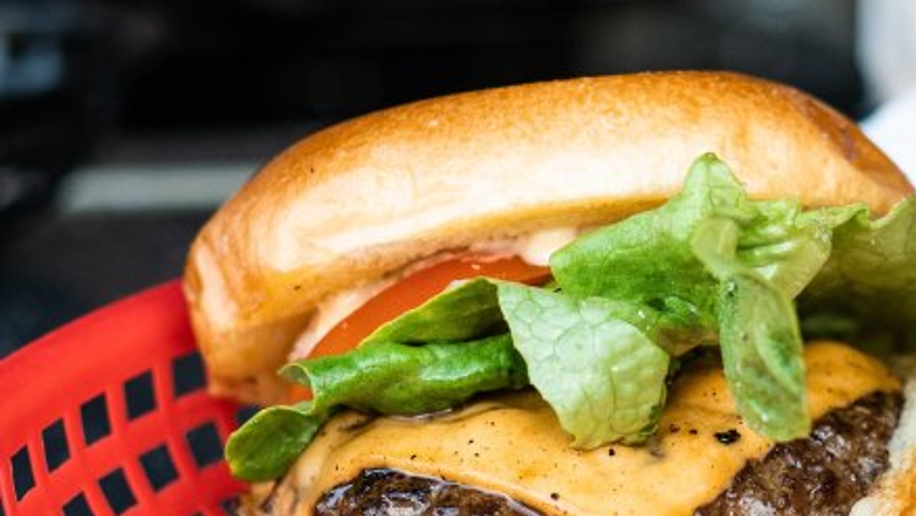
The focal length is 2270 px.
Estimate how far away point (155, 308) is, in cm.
41.1
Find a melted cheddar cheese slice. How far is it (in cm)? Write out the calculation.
Position in the image: (574, 475)
Edge pixels: (293, 481), (894, 387)
Size in pixels = √((894 − 293)² + (481 − 387)²) = 608 px
Physical size ≈ 9.4 cm
Distance from the camera = focal length × physical size ÷ size in pixels = 2270 × 9.4 ÷ 608 = 35.1 cm
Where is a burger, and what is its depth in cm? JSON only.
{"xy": [581, 362], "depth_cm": 34.2}
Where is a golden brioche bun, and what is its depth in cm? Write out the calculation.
Position in the image: (493, 191)
Edge pixels: (186, 272), (837, 115)
Size in pixels = √((837 − 186)² + (272 − 115)²) = 670 px
Physical size ≈ 10.7 cm
Distance from the camera = focal length × physical size ÷ size in pixels = 2270 × 10.7 ÷ 670 = 36.3 cm
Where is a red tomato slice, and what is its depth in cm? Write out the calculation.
Position in the image: (416, 297)
Edge pixels: (293, 387), (514, 255)
Size in pixels = √((514 − 293)² + (387 − 255)²) = 257 px
Physical size ≈ 4.2 cm
Distance from the camera = focal length × physical size ÷ size in pixels = 2270 × 4.2 ÷ 257 = 37.1 cm
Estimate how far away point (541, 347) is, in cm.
34.3
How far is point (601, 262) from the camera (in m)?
0.35
